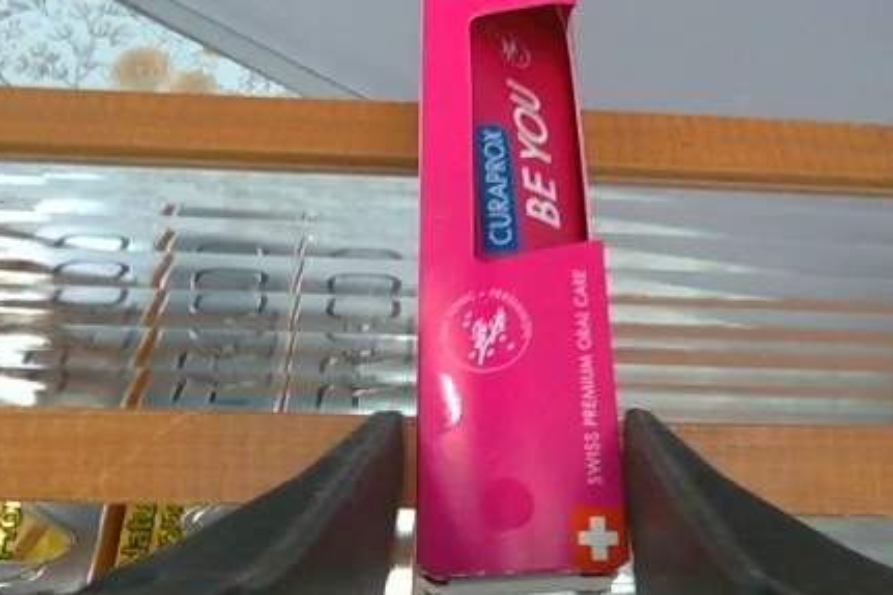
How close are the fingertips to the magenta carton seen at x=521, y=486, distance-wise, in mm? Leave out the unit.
15
